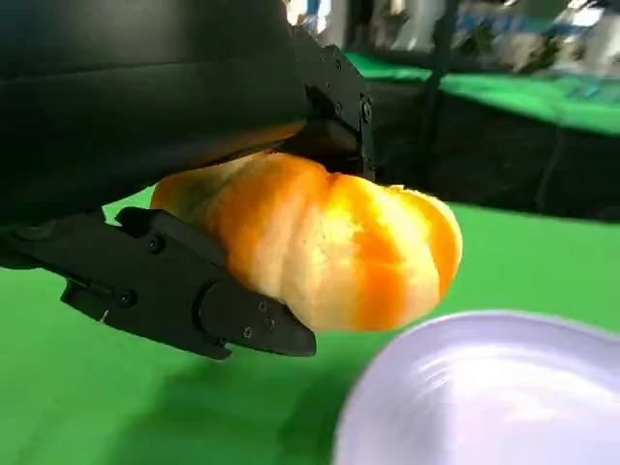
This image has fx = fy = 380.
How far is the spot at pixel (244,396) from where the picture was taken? 19.0 centimetres.
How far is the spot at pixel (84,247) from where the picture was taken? 7.2 centimetres.
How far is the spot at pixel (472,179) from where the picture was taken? 74.9 centimetres.
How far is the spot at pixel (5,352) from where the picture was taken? 20.6 centimetres.
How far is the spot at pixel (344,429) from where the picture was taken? 13.9 centimetres.
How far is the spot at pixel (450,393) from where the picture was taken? 18.6 centimetres.
